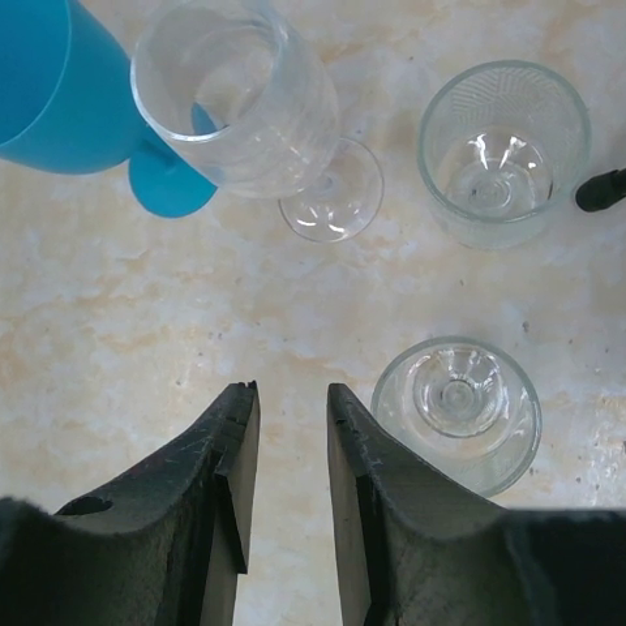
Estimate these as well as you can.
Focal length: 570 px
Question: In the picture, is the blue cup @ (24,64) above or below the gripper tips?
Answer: above

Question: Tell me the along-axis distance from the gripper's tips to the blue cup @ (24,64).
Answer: 197 millimeters

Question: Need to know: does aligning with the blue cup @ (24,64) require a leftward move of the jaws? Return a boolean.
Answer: true

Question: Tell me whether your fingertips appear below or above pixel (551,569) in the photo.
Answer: above

